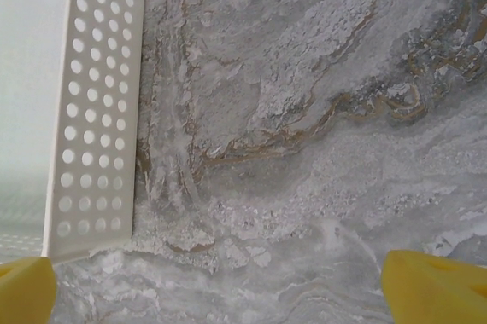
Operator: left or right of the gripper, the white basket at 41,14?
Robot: left
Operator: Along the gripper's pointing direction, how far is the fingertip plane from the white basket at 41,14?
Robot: roughly 310 millimeters
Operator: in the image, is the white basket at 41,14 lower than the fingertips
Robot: no
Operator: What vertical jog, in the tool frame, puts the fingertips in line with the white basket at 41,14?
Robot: 46 millimeters up
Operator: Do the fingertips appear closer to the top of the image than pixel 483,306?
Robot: yes
